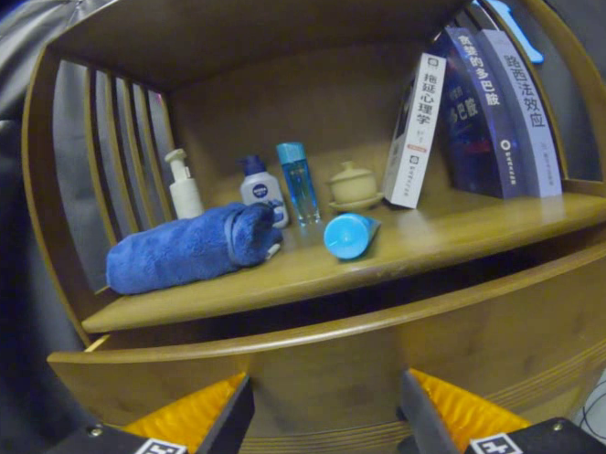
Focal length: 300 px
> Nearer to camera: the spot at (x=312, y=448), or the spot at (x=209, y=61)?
the spot at (x=312, y=448)
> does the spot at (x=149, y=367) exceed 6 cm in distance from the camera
yes
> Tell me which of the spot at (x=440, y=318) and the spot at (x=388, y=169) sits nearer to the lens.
the spot at (x=440, y=318)
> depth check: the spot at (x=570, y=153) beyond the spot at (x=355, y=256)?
yes
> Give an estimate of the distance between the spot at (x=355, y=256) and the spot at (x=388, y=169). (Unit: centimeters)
30.9 cm
